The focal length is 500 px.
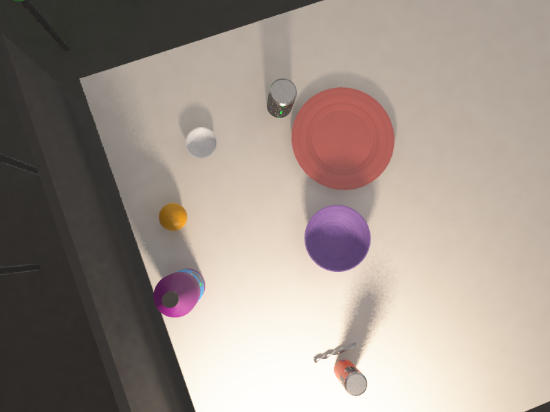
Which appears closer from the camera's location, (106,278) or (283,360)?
(106,278)

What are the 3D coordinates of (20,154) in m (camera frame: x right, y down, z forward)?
(-1.046, -0.213, 2.038)

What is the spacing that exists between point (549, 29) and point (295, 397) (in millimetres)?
1195

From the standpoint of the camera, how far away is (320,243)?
1263 millimetres

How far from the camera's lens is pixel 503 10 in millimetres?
1352

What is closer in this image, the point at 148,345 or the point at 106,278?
the point at 106,278

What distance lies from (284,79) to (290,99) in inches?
1.90

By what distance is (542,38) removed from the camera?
4.440 ft

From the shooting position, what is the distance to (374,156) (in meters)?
1.286

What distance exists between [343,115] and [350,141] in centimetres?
7.1

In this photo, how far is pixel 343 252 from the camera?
1.264m

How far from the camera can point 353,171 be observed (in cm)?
128.0

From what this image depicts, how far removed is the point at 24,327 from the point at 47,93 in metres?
1.234

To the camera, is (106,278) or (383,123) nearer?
(106,278)

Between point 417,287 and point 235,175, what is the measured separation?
549 millimetres

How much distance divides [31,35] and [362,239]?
1.696m

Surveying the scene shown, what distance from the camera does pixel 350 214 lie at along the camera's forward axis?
1.246m

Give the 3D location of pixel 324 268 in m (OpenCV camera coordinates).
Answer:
(0.121, 0.153, 1.208)

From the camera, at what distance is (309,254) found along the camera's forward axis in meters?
1.208

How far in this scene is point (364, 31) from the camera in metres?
1.319

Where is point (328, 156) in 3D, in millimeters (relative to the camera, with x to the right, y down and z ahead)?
(138, -127, 1282)
